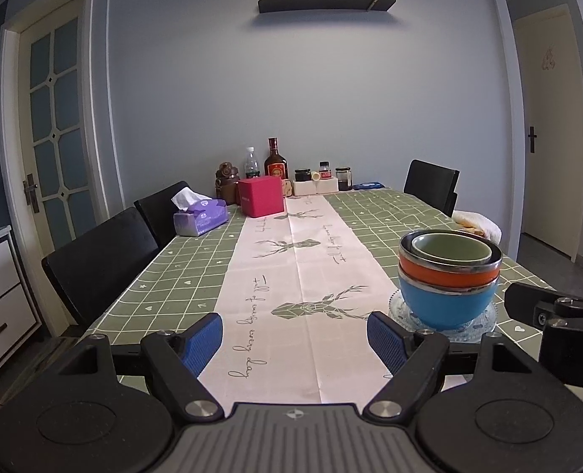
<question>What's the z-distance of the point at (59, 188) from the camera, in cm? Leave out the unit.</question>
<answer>148.7</answer>
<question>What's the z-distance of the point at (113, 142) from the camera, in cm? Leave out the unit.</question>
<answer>130.7</answer>
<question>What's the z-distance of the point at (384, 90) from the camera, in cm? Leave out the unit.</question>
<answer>128.5</answer>
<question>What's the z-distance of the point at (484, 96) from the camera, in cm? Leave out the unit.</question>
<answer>128.4</answer>
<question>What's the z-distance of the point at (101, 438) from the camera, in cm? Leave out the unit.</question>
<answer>4.3</answer>
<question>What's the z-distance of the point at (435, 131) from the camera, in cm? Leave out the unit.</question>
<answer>134.5</answer>
